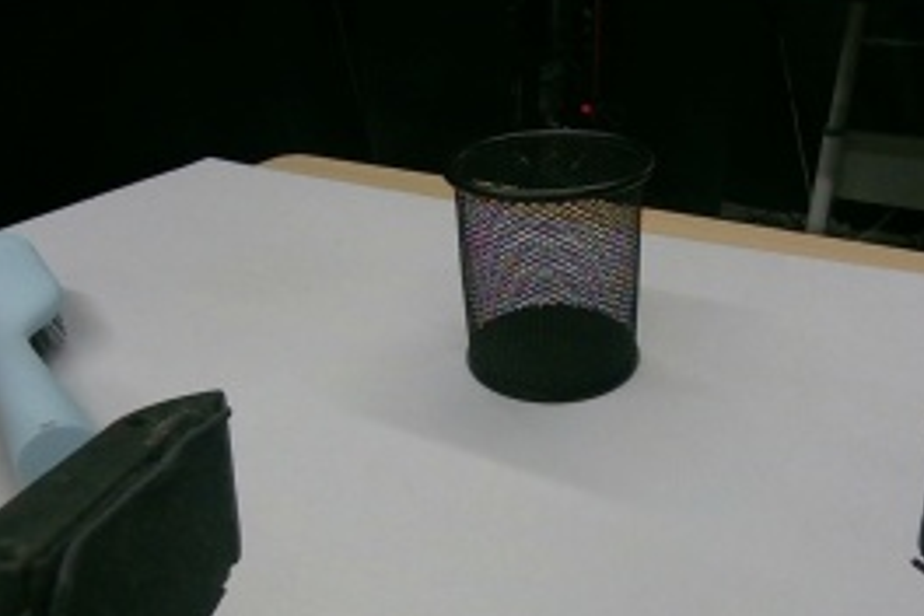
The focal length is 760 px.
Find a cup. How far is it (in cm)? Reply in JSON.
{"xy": [568, 232], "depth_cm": 29.9}
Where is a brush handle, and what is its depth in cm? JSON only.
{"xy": [43, 421], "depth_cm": 29.2}
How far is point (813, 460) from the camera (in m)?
0.302
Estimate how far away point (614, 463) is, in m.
0.305
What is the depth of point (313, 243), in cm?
50.6
